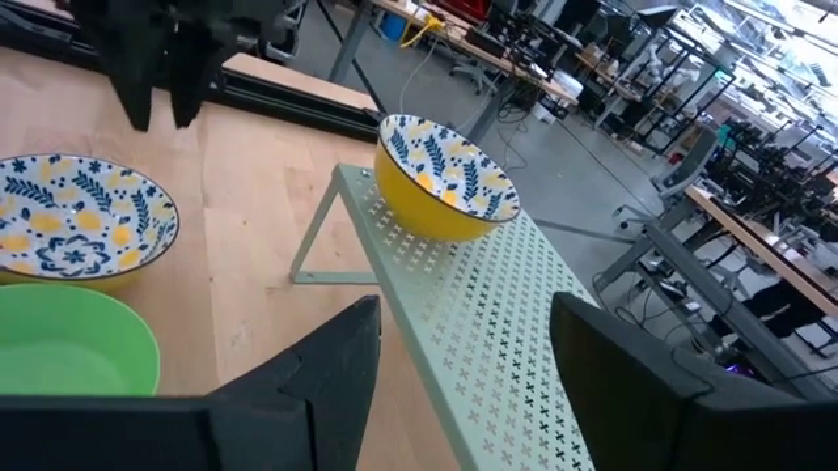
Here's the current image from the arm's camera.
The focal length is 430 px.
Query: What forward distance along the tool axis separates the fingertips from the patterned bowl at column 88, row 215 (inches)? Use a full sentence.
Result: Looking down the gripper's axis, the fingertips are behind the patterned bowl at column 88, row 215 by 8.6 in.
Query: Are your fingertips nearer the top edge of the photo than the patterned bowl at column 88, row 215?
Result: Nope.
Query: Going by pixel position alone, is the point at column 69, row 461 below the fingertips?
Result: Yep.
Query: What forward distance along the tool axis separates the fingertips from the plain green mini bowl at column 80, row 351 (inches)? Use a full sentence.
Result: Looking down the gripper's axis, the fingertips are behind the plain green mini bowl at column 80, row 351 by 5.1 in.
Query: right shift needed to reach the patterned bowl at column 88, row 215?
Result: Nope
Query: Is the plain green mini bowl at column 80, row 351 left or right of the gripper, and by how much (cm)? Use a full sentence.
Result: For the fingers to line up with the plain green mini bowl at column 80, row 351, the hand should shift 22.9 cm to the left.
